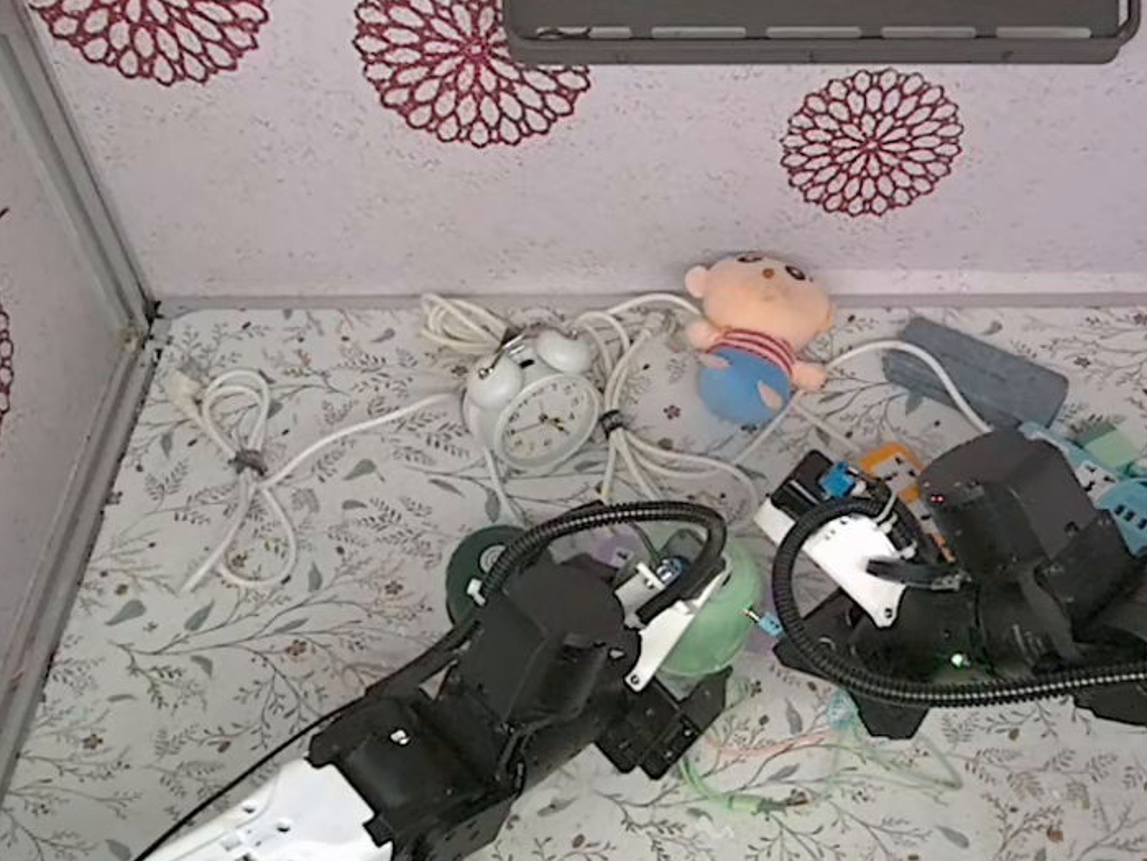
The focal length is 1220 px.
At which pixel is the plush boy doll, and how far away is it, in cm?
(751, 321), 112.4 cm
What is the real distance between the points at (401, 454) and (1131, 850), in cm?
68.6
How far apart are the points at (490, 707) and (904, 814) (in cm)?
43.9
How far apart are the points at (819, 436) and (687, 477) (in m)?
0.134
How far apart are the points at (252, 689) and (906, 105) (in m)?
0.758
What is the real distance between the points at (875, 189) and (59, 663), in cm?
83.8
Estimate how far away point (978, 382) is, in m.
1.140
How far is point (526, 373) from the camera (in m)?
1.029
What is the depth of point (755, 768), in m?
0.931
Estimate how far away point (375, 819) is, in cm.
54.3
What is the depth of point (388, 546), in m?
1.057
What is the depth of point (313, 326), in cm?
122.0
